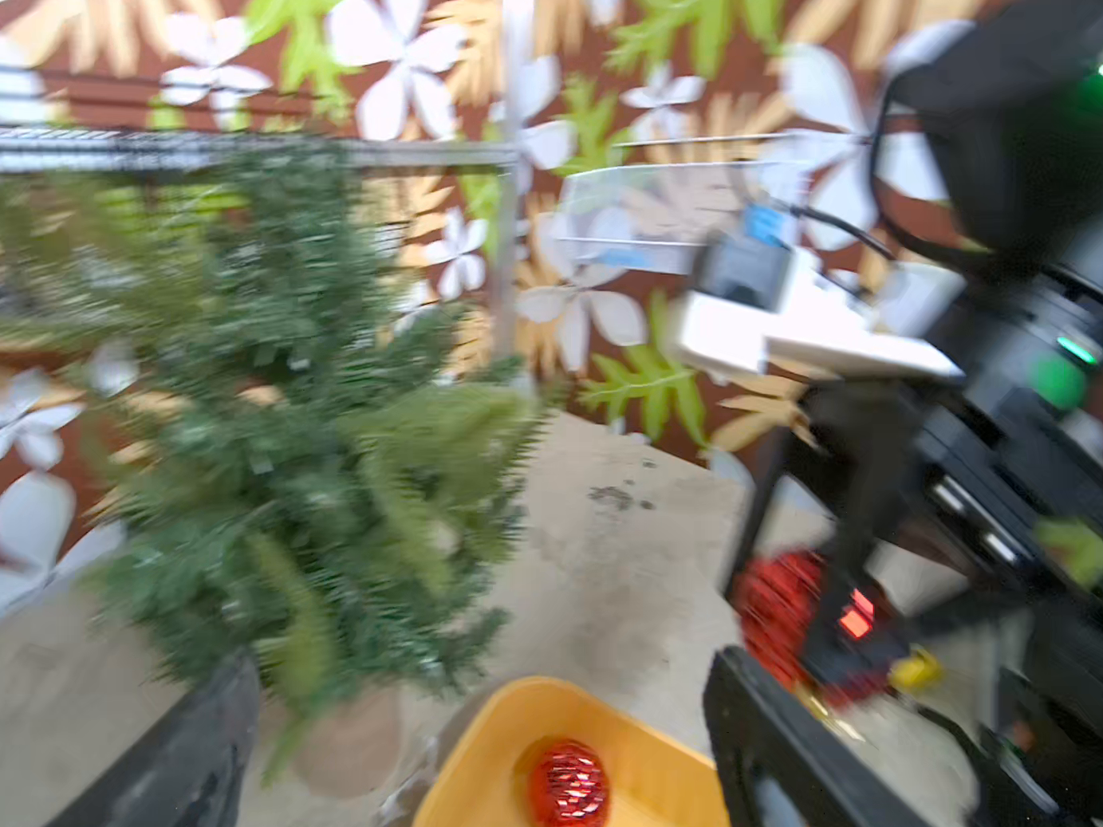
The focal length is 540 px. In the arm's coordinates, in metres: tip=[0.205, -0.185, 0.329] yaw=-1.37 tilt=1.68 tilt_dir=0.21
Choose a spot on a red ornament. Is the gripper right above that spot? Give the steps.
Red ornament: at (566, 785)
Spot straight below the gripper: below the image
Offset right in the image ≈ 0.059 m
Offset up in the image ≈ 0.161 m
Image right, in the arm's axes = (cos(yaw), sin(yaw)) = (cos(-1.37), sin(-1.37)) = (0.199, -0.980)
Image up, in the arm's axes = (-sin(yaw), cos(yaw)) = (0.980, 0.199)
Move = offset right × image right + offset up × image up = 0.059 × (0.199, -0.980) + 0.161 × (0.980, 0.199) = (0.170, -0.026) m
New position = tip + move = (0.205, -0.185) + (0.170, -0.026) = (0.375, -0.211) m
Length of the move = √(0.170² + (-0.026)²) = 0.172 m
Lined up (within 0.02 m)? 0.172 ≥ 0.02, so no
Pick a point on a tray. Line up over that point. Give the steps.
Tray: at (667, 821)
Spot straight below the gripper: below the image
Offset right in the image ≈ 0.132 m
Offset up in the image ≈ 0.167 m
Image right, in the arm's axes = (cos(yaw), sin(yaw)) = (cos(-1.37), sin(-1.37)) = (0.199, -0.980)
Image up, in the arm's axes = (-sin(yaw), cos(yaw)) = (0.980, 0.199)
Move = offset right × image right + offset up × image up = 0.132 × (0.199, -0.980) + 0.167 × (0.980, 0.199) = (0.190, -0.096) m
New position = tip + move = (0.205, -0.185) + (0.190, -0.096) = (0.395, -0.281) m
Length of the move = √(0.190² + (-0.096)²) = 0.213 m
Lined up to begin with (within 0.02 m)? 0.213 ≥ 0.02, so no
